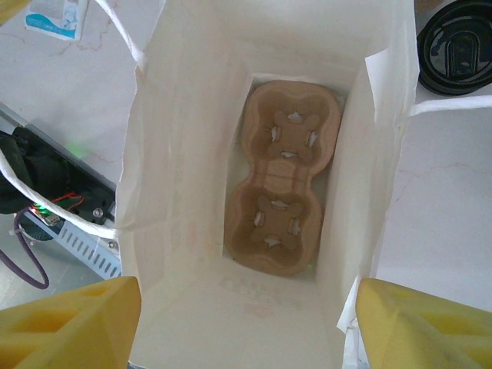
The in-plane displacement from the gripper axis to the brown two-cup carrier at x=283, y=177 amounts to 0.040 m to the right and 0.075 m down.
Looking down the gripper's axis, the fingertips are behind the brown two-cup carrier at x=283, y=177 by 0.244 m.
